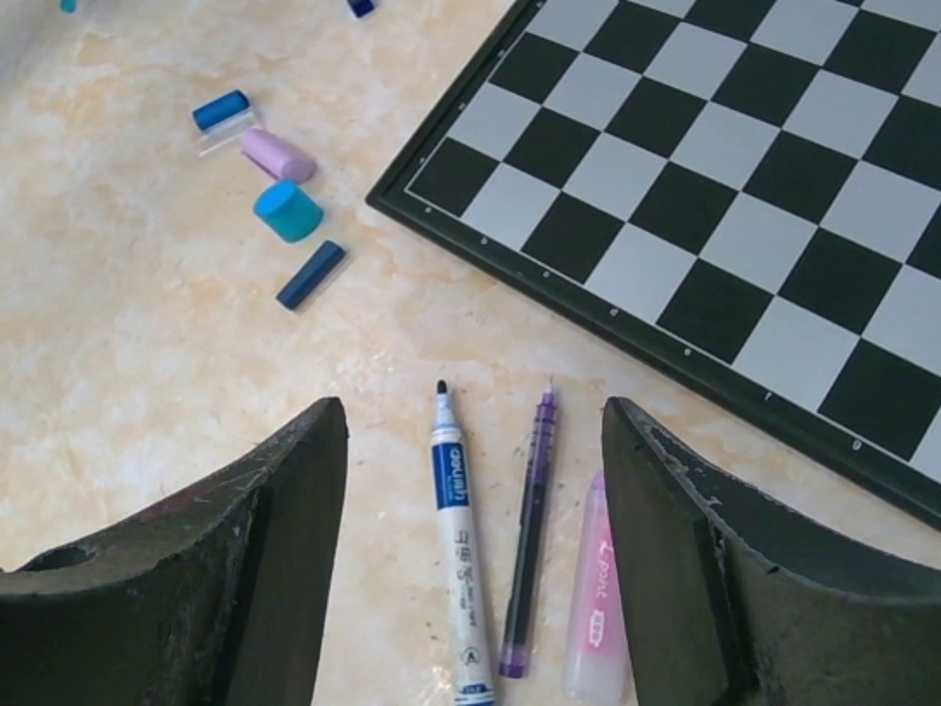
> Which side would I find the lilac cap at pixel x=288, y=165 on relative to my fingers, left or right?
left
> Given the gripper's current pointing direction, how far ahead of the fingertips is the lilac cap at pixel x=288, y=165? Report lengths in millimetres.
240
